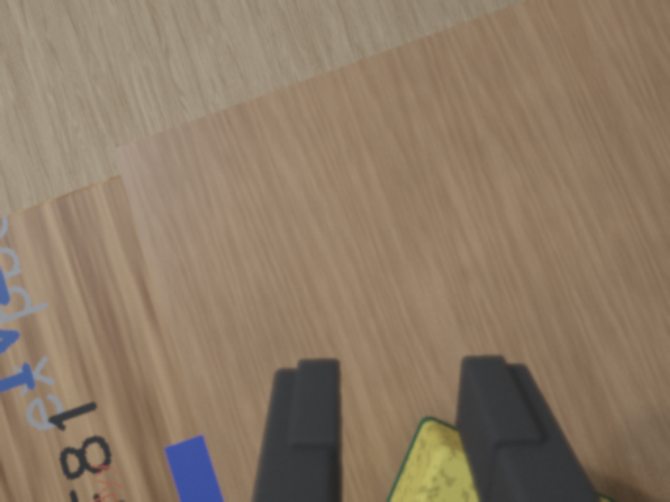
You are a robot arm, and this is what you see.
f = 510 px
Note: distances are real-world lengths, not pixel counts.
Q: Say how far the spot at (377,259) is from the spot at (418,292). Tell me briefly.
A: 0.019 metres or so.
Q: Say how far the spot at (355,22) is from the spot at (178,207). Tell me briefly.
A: 1.054 metres or so.
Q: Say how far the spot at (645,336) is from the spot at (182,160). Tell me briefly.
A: 0.183 metres or so.
